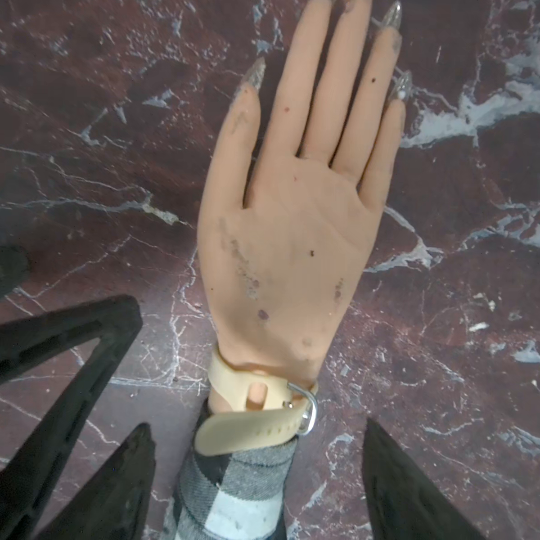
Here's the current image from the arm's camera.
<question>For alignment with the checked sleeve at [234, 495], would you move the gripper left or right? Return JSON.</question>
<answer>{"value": "left"}</answer>
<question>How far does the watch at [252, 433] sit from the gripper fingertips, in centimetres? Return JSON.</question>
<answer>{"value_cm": 3.7}</answer>
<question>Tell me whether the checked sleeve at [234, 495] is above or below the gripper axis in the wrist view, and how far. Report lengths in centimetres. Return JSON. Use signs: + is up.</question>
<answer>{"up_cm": -6.4}</answer>
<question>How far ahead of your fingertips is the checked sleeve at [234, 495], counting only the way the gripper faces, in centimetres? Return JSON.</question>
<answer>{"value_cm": 1.9}</answer>
